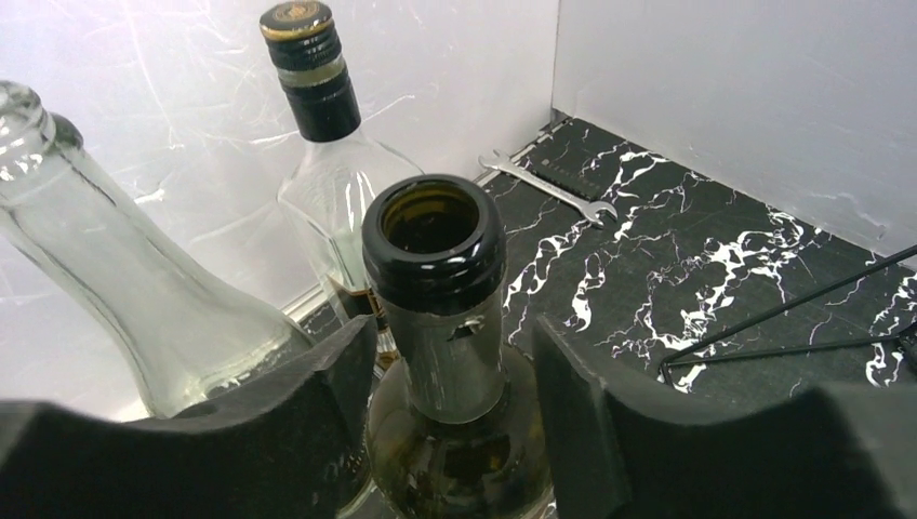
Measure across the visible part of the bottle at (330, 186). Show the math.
Physical size ≈ 6.5 cm
Edges: (284, 210), (397, 153)
Size in the image = √((397 - 284)² + (210 - 153)²) = 127 px
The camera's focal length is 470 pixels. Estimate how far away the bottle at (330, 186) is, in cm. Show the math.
Distance from the camera = focal length × physical size / size in the image = 470 × 6.5 / 127 = 24.1 cm
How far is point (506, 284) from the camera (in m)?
0.435
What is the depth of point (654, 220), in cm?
47.3
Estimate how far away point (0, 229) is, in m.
0.123
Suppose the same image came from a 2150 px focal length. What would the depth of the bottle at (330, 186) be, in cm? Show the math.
Distance from the camera = focal length × physical size / size in the image = 2150 × 6.5 / 127 = 110.0 cm
